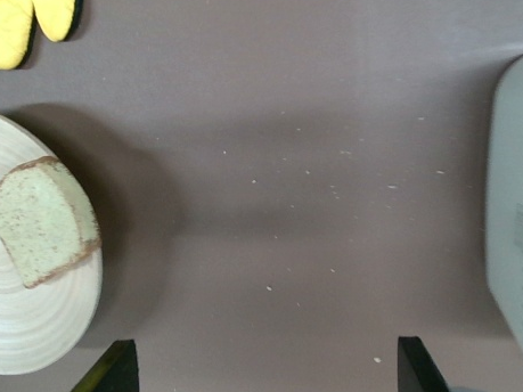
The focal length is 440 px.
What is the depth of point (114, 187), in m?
0.497
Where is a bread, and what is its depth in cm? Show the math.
Position in the image: (39, 211)
Opposite edges: (15, 169), (71, 268)
Apparent size = sqrt((71 - 15)^2 + (268 - 169)^2) = 114 px
Actual size ≈ 11.9 cm
Depth = focal length * actual size / apparent size = 440 * 11.9 / 114 = 45.9 cm
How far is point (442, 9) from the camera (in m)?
0.395
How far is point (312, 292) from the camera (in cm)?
47.8
